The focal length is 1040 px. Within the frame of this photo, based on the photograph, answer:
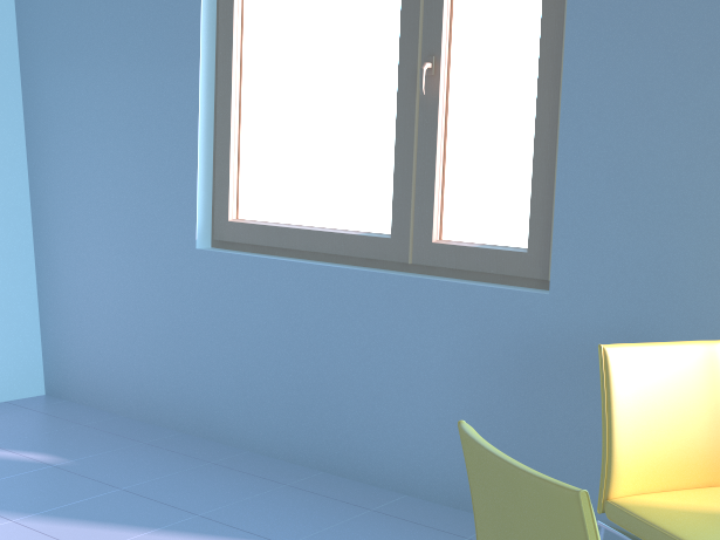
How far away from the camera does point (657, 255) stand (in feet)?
9.12

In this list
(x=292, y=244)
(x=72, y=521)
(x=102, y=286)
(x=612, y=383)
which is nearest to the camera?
(x=612, y=383)

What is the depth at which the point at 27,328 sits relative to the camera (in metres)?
4.48

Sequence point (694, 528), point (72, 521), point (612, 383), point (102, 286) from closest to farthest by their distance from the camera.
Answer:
point (694, 528)
point (612, 383)
point (72, 521)
point (102, 286)

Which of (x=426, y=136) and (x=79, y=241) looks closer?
(x=426, y=136)

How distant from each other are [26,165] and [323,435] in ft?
6.19

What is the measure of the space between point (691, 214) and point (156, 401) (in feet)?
7.43

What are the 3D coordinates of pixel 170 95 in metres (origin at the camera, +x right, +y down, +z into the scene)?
(-0.71, -0.65, 3.93)

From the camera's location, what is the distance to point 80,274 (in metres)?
4.33

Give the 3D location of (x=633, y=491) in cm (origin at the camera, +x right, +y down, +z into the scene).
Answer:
(61, 49, 229)

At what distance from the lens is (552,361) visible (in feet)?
9.84

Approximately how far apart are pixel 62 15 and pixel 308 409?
1.96 meters

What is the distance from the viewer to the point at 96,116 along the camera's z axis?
4200 mm

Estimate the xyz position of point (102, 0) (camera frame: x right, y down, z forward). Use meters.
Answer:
(-1.01, -1.05, 4.13)

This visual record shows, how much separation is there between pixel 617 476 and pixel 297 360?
1580 mm

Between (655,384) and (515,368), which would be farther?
(515,368)

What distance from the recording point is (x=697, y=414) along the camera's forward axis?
7.68ft

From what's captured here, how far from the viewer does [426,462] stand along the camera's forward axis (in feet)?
10.8

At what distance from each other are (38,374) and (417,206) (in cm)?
206

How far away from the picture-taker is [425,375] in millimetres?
3285

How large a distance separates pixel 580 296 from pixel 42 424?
2.23 m

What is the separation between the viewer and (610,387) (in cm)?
226

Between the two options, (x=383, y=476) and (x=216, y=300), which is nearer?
(x=383, y=476)
